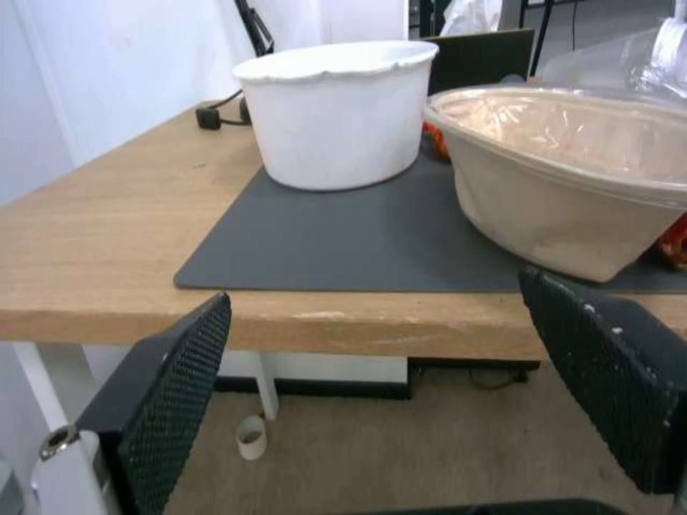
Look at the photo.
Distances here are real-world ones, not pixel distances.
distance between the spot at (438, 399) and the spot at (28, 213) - 1058 millimetres
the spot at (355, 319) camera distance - 209 millimetres
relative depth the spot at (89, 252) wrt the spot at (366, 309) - 105 millimetres
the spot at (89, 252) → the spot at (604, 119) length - 434 millimetres
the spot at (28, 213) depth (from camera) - 401 millimetres
